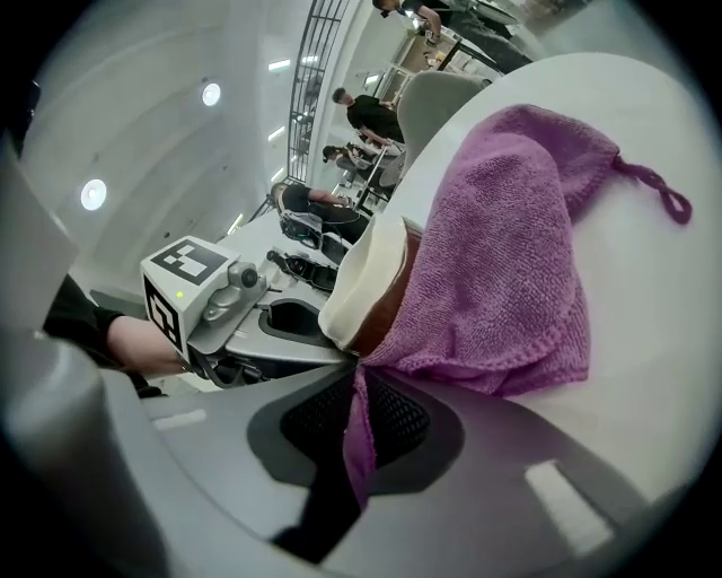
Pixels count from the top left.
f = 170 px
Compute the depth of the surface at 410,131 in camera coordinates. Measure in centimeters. 52.9 centimeters.
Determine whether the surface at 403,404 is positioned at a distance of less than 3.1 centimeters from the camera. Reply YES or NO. NO.
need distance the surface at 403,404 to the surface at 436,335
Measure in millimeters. 39 millimeters.
